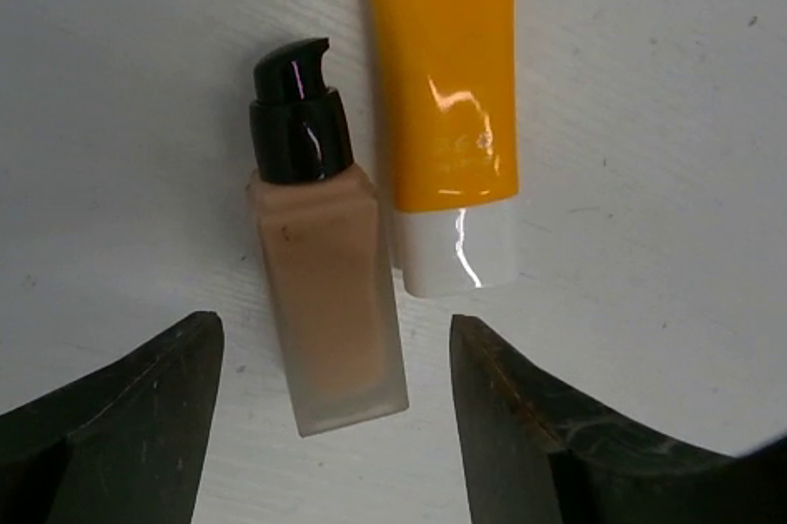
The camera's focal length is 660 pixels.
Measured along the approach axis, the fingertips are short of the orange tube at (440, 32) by 6.6 centimeters.
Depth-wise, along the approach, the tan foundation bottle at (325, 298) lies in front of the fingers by 1.3 centimeters.
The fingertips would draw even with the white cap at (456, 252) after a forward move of 3.4 centimeters.
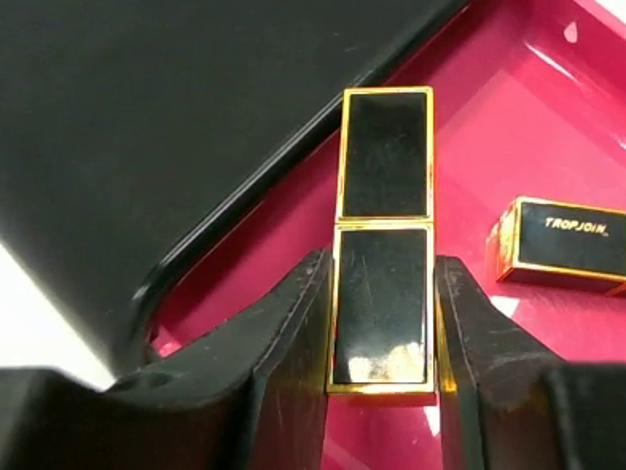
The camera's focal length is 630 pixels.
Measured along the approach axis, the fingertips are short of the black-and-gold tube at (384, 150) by 2.0 centimeters.
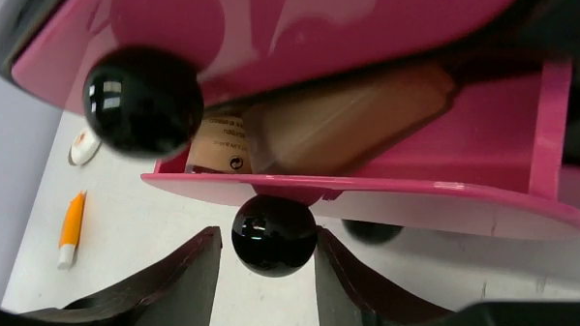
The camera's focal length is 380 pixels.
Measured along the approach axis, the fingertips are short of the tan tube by 1.4 centimeters.
